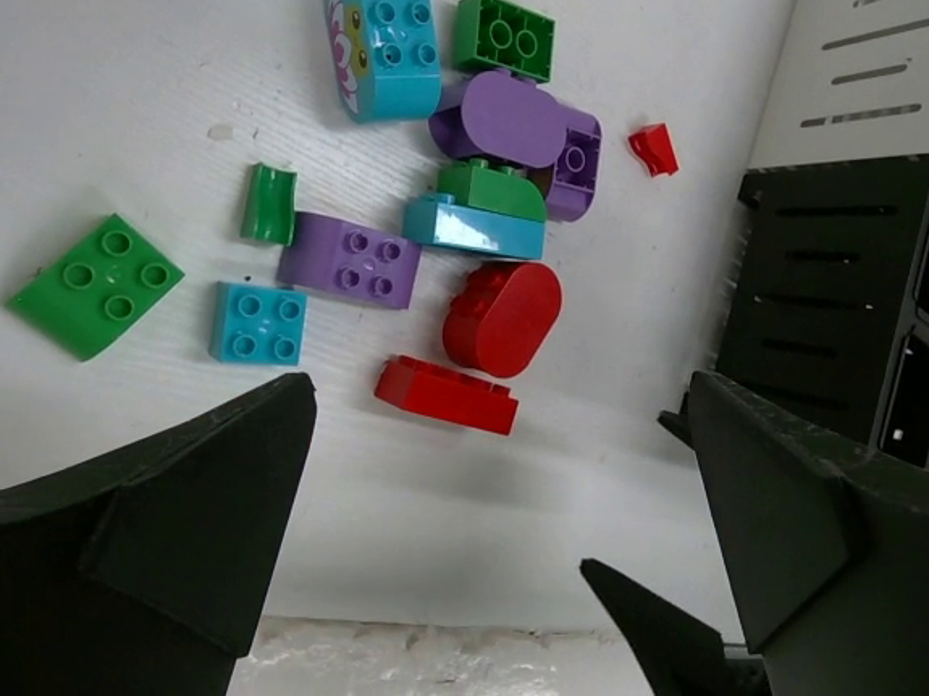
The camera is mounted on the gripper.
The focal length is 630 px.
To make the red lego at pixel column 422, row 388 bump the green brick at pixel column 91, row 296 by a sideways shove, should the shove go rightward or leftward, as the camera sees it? leftward
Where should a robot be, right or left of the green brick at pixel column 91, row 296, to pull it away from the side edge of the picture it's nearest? right
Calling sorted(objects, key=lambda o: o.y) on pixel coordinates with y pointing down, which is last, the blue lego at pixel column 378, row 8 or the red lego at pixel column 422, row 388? the red lego
